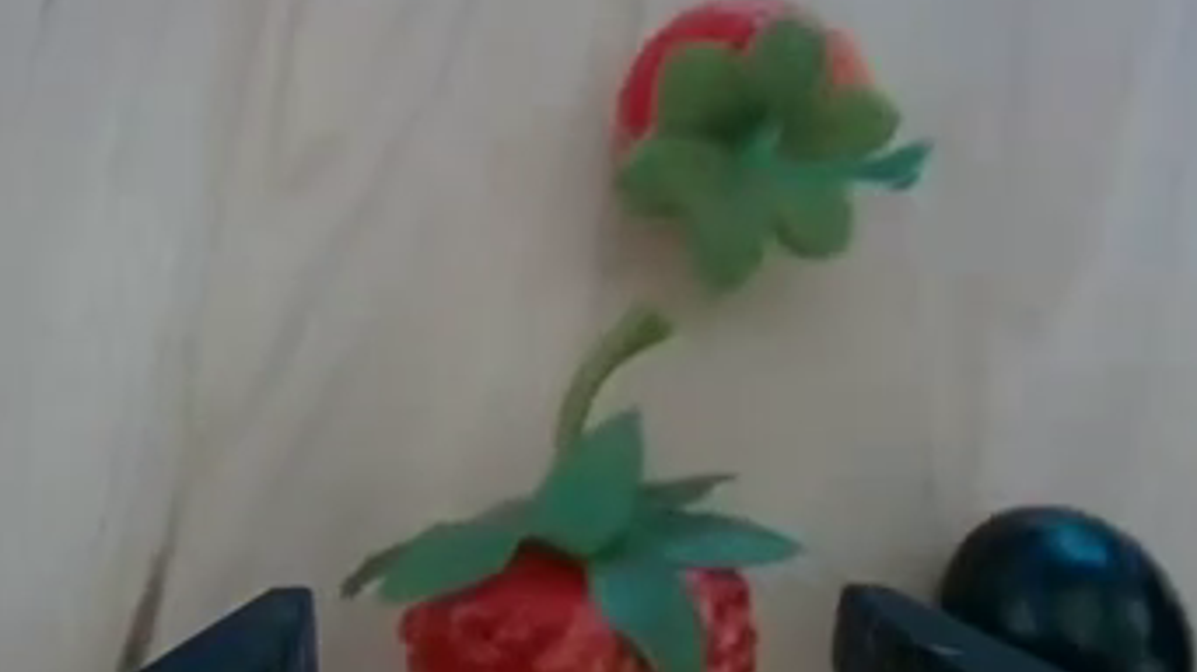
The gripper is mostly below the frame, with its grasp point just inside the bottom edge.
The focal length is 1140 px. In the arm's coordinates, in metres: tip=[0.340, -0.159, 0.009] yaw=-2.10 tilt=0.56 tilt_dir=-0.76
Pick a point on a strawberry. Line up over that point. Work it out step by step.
Strawberry: pixel (575, 656)
Where the gripper would land: (548, 641)
Gap right in the picture ≈ 0.000 m
Gap up in the picture ≈ -0.001 m
Picture right, in the arm's axes = (cos(yaw), sin(yaw)) = (cos(-2.10), sin(-2.10)) = (-0.505, -0.863)
Picture up, in the arm's axes = (-sin(yaw), cos(yaw)) = (0.863, -0.505)
Move = gap right * picture right + gap up * picture up = 0.000 * (-0.505, -0.863) + (-0.001) * (0.863, -0.505) = (-0.001, 0.001) m
Target = tip + move = (0.340, -0.159) + (-0.001, 0.001) = (0.339, -0.158) m
Length of the move = sqrt((-0.001)^2 + 0.001^2) = 0.001 m
Lined up before the move (within 0.02 m)? 0.001 < 0.02, so yes
